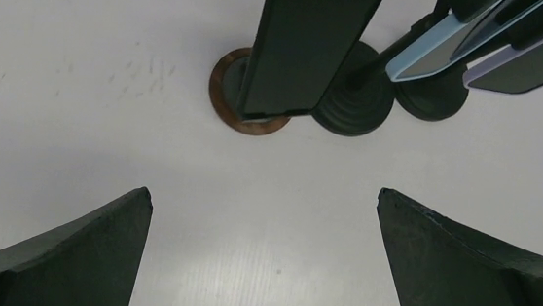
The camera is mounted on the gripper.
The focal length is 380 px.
Assuming the lens faces south, is the black phone at (x=314, y=35) east or west of the light-blue-cased phone at (x=480, y=20)?
East.
From the camera, which is not to the right of the other, the black phone at (x=314, y=35) or the light-blue-cased phone at (x=480, y=20)?
The black phone.
